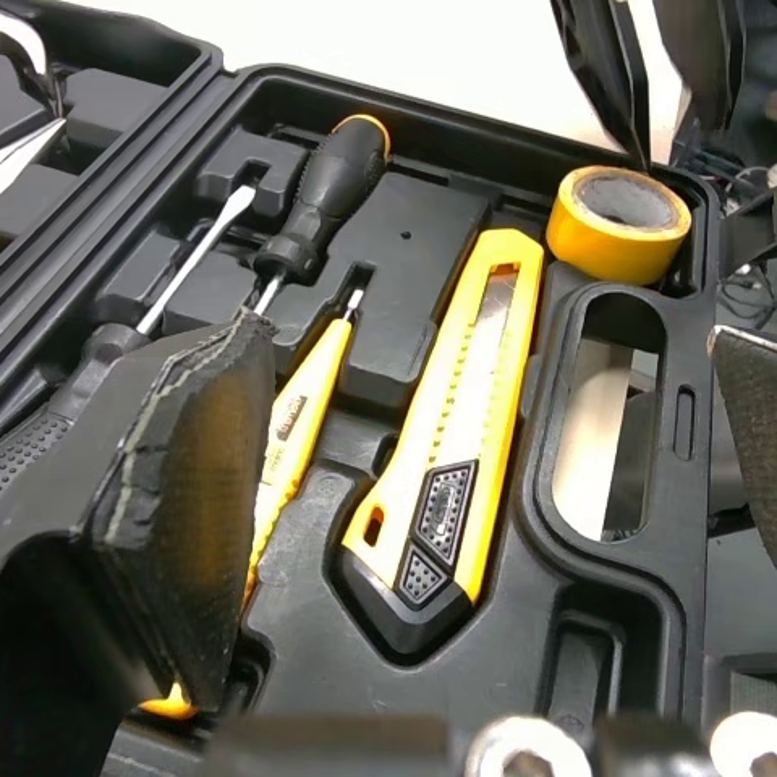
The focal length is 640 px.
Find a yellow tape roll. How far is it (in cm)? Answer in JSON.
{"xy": [619, 225], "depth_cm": 20.8}
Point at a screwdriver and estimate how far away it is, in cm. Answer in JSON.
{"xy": [298, 411], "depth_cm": 17.3}
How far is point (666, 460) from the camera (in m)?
0.166
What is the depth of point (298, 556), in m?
0.149
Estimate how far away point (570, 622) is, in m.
0.155
